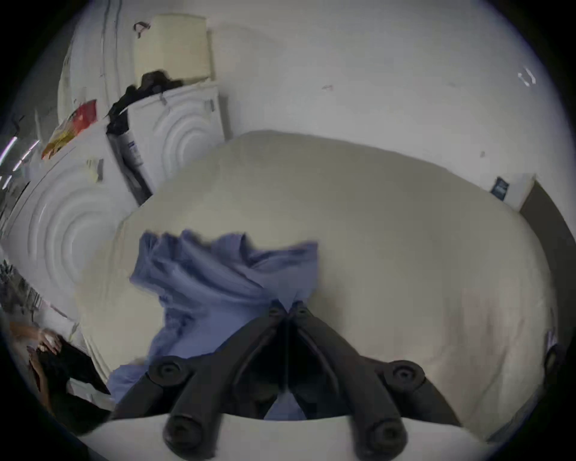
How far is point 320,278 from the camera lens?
28.1 centimetres

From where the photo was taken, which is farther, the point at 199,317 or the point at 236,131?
the point at 236,131

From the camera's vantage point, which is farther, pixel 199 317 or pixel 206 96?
pixel 206 96

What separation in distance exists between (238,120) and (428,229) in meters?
1.146

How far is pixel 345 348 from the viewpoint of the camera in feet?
0.198

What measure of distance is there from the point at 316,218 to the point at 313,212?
0.026 meters

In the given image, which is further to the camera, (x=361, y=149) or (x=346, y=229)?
(x=361, y=149)

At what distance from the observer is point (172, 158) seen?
0.618m

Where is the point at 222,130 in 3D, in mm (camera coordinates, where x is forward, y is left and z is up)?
(927, 425, 652)

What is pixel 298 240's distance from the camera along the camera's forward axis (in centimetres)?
34.4

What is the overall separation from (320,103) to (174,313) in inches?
40.45

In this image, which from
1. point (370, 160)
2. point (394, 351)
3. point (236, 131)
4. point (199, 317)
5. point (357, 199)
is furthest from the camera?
point (236, 131)

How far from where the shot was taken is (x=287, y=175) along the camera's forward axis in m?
0.554

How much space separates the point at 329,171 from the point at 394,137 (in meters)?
0.519

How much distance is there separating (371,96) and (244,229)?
0.875m

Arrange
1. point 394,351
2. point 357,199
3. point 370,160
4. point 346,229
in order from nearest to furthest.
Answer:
point 394,351 → point 346,229 → point 357,199 → point 370,160

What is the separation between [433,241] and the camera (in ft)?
1.020

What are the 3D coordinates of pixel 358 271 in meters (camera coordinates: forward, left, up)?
(0.284, -0.125, -0.071)

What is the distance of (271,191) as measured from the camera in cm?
48.8

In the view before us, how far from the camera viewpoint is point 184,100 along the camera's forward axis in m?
0.557

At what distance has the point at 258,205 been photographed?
0.438 meters

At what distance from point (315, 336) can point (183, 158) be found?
902mm

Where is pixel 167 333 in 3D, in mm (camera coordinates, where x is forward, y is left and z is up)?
(209, 209, -176)
